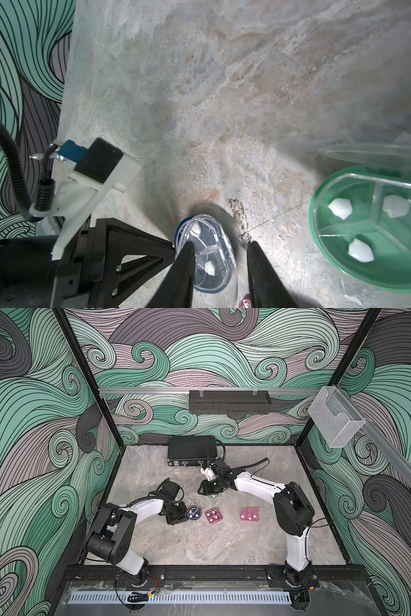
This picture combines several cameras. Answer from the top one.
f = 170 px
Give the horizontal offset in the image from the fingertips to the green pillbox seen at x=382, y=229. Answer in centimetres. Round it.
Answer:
The left/right displacement of the green pillbox seen at x=382, y=229 relative to the tool tip is 11 cm to the right.
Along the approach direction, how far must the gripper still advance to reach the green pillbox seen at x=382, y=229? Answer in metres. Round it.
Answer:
Depth-wise, along the approach, the green pillbox seen at x=382, y=229 lies in front of the fingers by 0.02 m.
